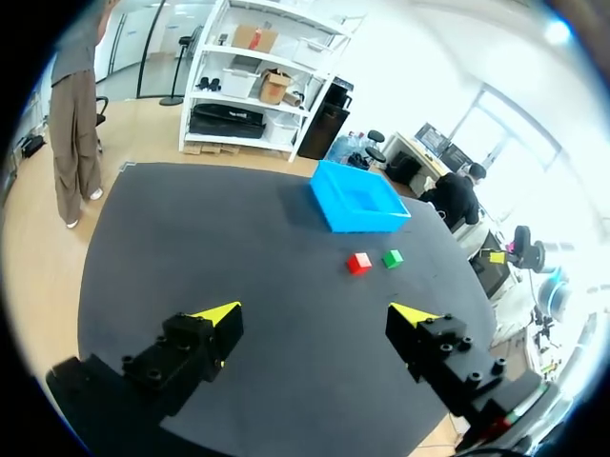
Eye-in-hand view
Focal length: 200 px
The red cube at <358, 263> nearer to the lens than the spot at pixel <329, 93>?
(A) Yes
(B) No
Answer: A
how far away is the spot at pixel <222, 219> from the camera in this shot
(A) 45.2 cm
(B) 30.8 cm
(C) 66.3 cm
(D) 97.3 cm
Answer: B
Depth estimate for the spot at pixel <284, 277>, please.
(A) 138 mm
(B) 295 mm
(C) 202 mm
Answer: B
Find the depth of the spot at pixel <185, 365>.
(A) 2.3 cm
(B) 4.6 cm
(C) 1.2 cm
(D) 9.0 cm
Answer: B
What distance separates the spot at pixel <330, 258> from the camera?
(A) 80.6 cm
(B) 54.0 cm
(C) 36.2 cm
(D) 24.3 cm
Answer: C
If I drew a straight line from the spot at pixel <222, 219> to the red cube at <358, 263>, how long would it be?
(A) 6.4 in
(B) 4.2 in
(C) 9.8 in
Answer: C
